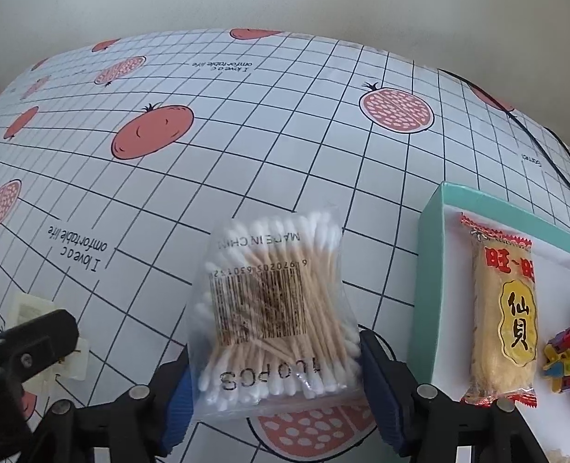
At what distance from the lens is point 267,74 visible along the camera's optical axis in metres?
0.237

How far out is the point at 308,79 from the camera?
0.760 ft

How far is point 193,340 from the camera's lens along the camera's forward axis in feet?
0.305

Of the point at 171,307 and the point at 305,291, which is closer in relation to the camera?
the point at 305,291

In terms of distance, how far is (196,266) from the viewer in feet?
0.465

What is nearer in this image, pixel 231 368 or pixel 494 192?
pixel 231 368

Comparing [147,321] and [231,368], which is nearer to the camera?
[231,368]

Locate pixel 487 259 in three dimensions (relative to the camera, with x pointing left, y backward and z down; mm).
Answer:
(-98, -113, 11)

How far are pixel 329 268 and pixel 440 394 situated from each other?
0.058 meters

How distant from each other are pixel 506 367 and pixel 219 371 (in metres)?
0.120

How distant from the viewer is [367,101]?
21.4 centimetres

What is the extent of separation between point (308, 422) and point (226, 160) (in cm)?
15.7

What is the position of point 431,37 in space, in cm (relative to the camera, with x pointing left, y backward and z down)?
(-19.7, -28.4, -26.9)

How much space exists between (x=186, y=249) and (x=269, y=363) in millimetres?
83

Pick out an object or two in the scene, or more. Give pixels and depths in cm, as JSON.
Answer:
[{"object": "yellow snack packet", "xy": [501, 318], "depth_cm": 9.6}, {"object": "teal-rimmed tray", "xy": [429, 287], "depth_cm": 11.7}]

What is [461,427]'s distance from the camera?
2.16 inches

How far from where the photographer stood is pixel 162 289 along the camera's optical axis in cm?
13.5

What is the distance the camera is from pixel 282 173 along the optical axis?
0.565ft
